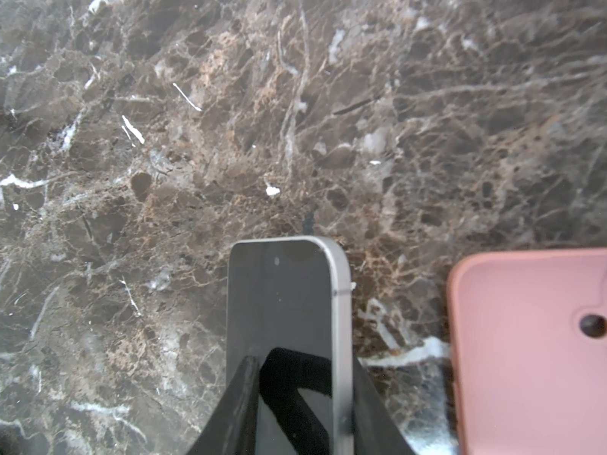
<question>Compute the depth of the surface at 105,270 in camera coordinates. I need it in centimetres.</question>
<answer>around 15.4 centimetres</answer>
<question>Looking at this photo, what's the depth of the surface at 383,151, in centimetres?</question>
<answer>around 11.3 centimetres</answer>
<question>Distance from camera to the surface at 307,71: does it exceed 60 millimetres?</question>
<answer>yes</answer>
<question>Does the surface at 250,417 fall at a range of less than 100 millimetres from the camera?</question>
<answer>yes</answer>
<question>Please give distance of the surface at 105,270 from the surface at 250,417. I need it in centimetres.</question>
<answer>around 13.3 centimetres</answer>
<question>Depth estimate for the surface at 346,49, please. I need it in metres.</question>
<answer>around 0.121 metres</answer>
